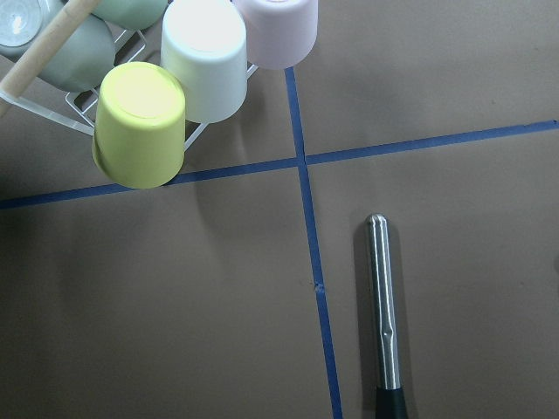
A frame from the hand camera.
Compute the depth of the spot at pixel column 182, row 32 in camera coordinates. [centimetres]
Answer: 27.2 centimetres.
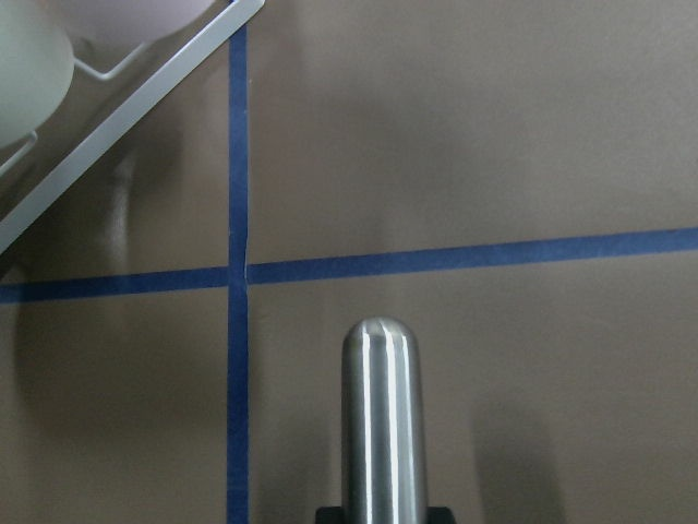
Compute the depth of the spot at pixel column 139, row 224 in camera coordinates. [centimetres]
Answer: 25.0 centimetres.
